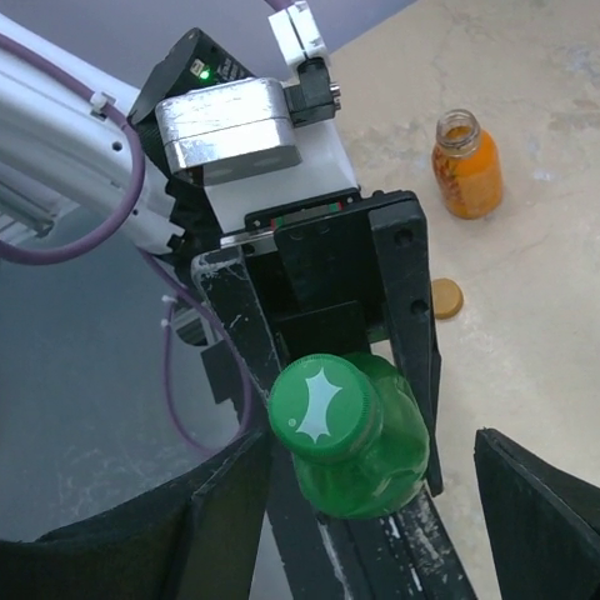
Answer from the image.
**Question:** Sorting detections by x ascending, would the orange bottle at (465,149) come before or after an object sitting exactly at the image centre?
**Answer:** after

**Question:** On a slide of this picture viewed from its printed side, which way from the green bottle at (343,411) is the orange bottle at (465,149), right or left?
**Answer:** right

